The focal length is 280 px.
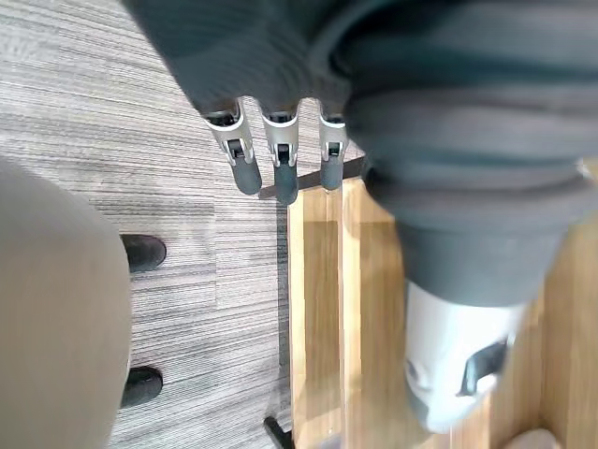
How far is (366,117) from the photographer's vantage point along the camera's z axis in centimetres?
6.2

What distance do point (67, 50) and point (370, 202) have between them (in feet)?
1.758

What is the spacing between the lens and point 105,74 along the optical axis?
0.492 metres

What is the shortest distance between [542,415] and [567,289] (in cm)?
17.3

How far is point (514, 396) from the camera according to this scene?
1.035 feet

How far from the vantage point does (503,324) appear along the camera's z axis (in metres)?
0.062

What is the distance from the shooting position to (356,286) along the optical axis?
0.418 meters

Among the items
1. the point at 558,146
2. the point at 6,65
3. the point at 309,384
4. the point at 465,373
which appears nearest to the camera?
the point at 558,146

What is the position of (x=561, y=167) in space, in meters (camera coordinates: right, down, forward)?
(0.049, -0.011, 0.052)

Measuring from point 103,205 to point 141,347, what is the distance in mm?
264

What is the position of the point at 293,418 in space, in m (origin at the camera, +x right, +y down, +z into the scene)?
(-0.011, 0.404, 0.579)

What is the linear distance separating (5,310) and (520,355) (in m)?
0.457

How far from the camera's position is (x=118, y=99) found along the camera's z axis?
502 millimetres

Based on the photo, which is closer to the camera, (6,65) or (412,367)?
(412,367)

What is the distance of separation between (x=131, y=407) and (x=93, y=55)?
0.614 metres

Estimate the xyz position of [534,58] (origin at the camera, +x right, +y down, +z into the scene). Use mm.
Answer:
(37, -26, 43)

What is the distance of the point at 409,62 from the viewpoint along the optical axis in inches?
2.01

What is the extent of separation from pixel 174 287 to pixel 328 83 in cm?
56.0

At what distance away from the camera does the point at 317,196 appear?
59.0 cm

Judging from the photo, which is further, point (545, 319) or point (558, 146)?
point (545, 319)

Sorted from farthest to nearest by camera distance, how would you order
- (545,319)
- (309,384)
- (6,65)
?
(309,384) → (6,65) → (545,319)

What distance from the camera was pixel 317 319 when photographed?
0.589m

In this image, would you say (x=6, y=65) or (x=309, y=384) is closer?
(x=6, y=65)
